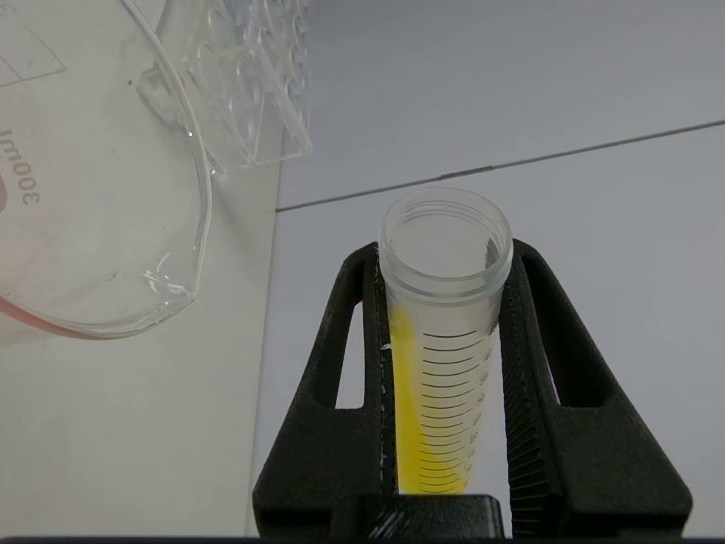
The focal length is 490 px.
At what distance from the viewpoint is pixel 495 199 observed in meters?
0.388

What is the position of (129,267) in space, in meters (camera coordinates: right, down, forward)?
(-0.119, -0.002, 0.262)

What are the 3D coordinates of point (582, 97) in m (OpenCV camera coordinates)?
(0.185, -0.147, 0.401)

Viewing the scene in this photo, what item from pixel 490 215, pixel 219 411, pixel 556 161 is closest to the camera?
pixel 490 215

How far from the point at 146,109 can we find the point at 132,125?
0.019 meters

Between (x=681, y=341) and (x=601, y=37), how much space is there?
0.924 feet

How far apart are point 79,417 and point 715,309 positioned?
35.5 cm

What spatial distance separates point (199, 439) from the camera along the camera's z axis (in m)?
0.293

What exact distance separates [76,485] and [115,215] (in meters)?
0.126

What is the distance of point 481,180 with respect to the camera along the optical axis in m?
0.401

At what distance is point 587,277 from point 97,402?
0.985 feet

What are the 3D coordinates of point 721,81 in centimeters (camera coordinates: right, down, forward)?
(27.8, -14.8, 35.8)

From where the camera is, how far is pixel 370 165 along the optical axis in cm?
44.7

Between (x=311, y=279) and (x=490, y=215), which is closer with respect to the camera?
(x=490, y=215)

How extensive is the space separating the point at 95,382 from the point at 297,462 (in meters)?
0.188

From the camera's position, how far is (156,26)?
319 mm

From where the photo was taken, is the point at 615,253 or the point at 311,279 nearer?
the point at 615,253

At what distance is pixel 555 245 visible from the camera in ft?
1.156

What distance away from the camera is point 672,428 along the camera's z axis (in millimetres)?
273

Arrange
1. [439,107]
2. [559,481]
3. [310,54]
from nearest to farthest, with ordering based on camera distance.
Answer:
[559,481] → [439,107] → [310,54]

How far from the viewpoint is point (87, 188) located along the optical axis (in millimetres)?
242

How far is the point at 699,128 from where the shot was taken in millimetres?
353

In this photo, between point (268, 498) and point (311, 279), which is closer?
point (268, 498)
